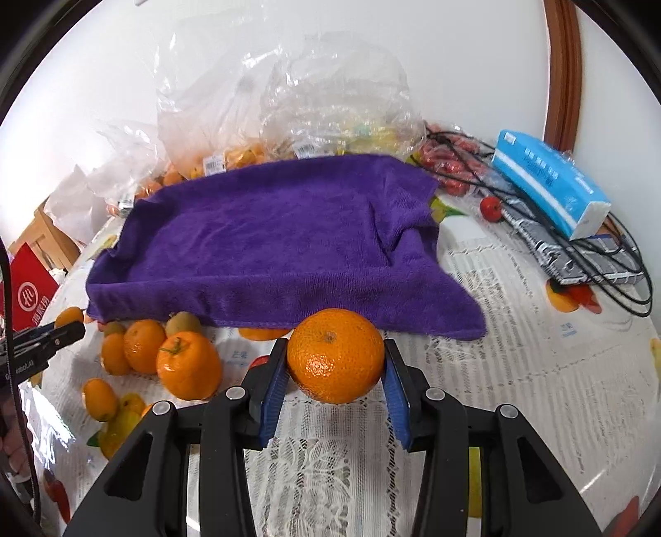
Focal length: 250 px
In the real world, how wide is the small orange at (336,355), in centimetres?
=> 4.1 centimetres
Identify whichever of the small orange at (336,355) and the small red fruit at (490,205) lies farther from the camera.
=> The small red fruit
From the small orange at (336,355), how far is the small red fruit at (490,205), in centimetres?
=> 23.2 centimetres
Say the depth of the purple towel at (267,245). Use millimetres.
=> 228 millimetres
